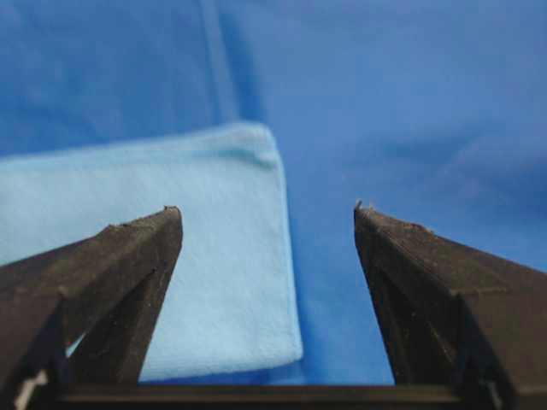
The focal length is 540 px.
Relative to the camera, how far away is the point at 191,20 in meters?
0.39

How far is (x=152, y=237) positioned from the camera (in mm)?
135

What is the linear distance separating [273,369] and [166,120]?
0.558ft

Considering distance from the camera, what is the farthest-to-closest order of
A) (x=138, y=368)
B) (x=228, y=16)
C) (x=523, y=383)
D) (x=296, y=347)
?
(x=228, y=16) > (x=296, y=347) > (x=138, y=368) > (x=523, y=383)

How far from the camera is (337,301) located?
1.014 feet

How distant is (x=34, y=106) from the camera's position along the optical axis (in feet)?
1.19

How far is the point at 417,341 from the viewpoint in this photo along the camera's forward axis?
0.13 metres

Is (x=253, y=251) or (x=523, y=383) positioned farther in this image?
(x=253, y=251)

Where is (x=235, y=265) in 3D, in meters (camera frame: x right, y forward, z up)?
(-0.016, 0.312, -0.037)

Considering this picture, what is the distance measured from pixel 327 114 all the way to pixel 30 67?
208 mm

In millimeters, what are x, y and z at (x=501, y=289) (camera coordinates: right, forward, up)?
(42, 95, -15)

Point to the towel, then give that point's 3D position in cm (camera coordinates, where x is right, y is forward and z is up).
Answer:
(221, 256), at (-2.4, 31.4, -3.2)

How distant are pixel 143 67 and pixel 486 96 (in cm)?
23.0

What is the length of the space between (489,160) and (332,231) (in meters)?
0.11

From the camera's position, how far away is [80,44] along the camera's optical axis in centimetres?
38.1

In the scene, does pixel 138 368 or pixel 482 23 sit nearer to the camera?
pixel 138 368

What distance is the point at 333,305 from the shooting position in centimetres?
30.8

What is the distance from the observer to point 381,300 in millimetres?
139
